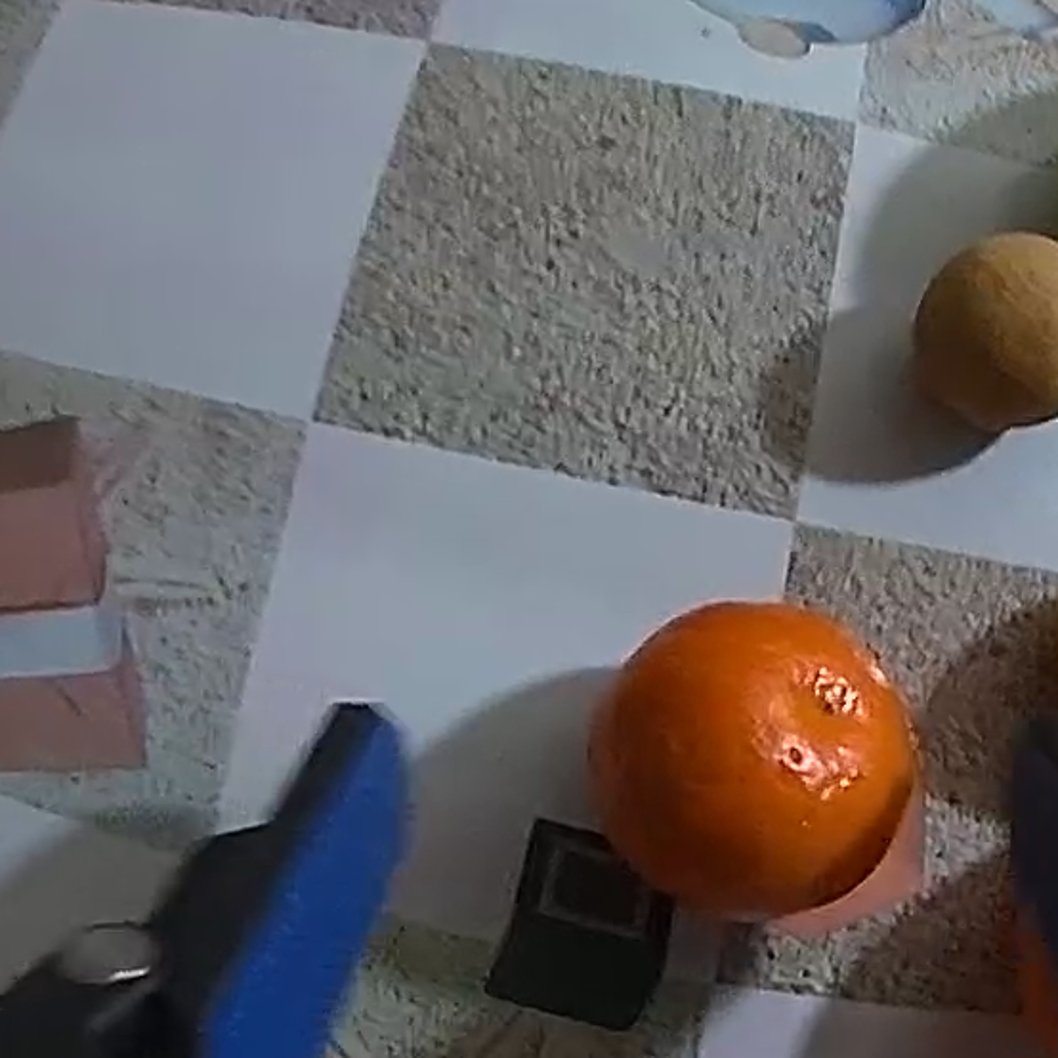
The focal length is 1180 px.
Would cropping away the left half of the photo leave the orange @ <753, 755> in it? yes
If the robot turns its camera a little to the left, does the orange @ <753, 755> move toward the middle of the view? no
